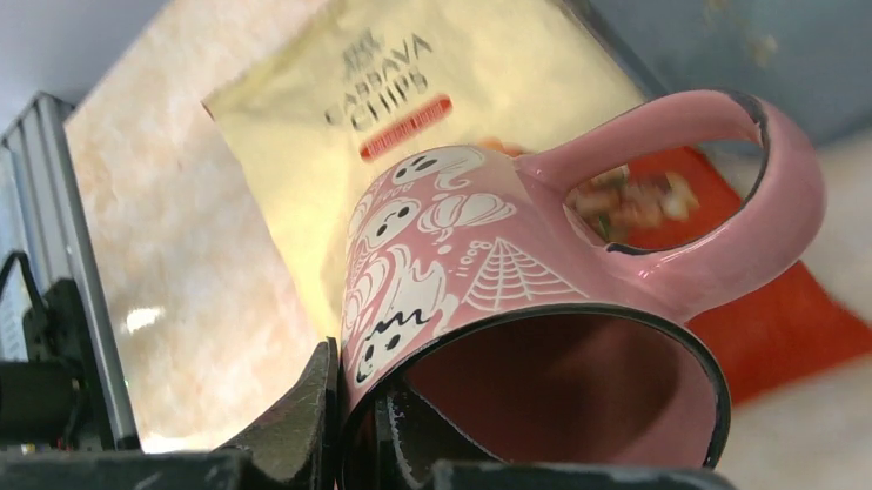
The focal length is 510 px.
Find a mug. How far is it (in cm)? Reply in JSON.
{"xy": [521, 317], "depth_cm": 9.1}
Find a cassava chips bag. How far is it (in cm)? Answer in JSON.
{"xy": [403, 76], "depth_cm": 25.4}
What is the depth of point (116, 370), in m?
0.386
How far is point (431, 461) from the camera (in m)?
0.072
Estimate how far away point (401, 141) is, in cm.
25.0
